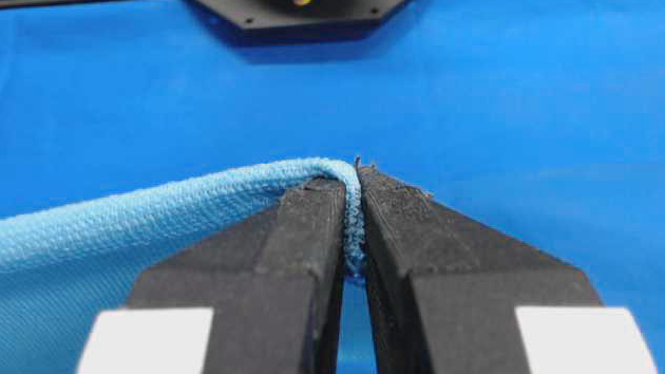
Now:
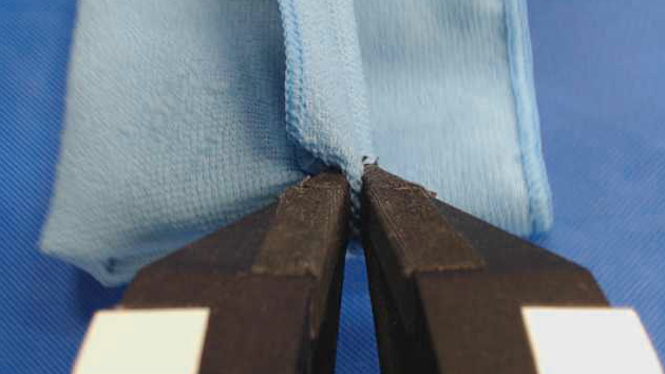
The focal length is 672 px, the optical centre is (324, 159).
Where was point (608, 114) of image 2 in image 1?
out of view
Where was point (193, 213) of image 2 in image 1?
out of view
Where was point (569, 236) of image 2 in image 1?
out of view
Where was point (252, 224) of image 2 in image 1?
on the gripper
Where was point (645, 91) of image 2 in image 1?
out of view
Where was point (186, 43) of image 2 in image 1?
out of view
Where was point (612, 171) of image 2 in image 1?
out of view
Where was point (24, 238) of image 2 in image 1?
out of view
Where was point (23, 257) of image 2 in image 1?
out of view
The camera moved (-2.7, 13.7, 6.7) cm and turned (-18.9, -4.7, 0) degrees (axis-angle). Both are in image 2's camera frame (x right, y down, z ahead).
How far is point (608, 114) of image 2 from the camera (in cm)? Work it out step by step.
Match in image 1: out of view, so can't triangulate
Depth by eye ~ 20.0 cm
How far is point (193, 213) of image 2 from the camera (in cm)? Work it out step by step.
Match in image 1: out of view, so can't triangulate
Depth by eye ~ 17.0 cm
